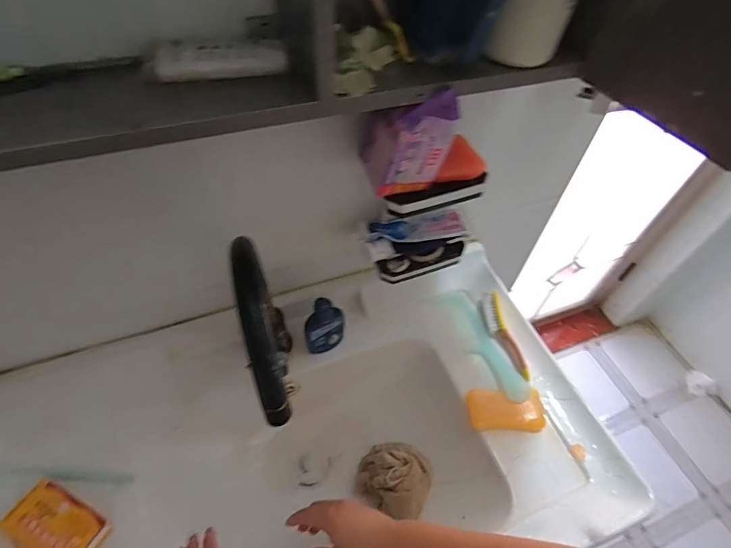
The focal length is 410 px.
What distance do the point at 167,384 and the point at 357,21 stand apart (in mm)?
548

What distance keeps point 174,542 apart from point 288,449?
7.50 inches

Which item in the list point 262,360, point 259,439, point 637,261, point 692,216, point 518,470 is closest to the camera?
point 262,360

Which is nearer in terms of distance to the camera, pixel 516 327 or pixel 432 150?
pixel 432 150

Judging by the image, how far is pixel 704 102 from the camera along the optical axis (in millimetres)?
317

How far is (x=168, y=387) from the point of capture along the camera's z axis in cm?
61.7

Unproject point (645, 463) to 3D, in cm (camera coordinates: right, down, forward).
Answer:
(101.7, 68.8, 149.0)

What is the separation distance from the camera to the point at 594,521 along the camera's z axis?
52.1 centimetres

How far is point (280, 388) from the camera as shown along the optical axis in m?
0.32

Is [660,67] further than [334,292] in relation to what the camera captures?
No

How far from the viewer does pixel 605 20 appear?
369mm

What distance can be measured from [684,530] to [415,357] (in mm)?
1304

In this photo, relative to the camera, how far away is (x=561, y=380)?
62.5 cm

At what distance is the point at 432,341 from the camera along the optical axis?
0.67 metres

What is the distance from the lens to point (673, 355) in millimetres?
1690

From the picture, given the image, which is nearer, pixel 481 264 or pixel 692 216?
pixel 481 264

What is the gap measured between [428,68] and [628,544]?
152.5 cm

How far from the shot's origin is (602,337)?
5.579 ft

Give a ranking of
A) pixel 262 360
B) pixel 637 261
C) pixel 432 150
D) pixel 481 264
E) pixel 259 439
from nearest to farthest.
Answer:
pixel 262 360
pixel 432 150
pixel 259 439
pixel 481 264
pixel 637 261

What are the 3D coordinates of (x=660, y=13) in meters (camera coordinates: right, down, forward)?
(0.235, -0.208, 0.327)

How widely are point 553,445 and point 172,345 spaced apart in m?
0.59

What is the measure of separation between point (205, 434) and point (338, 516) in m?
0.27

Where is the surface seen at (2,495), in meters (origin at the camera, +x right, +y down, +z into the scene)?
(-0.451, 0.275, 0.510)
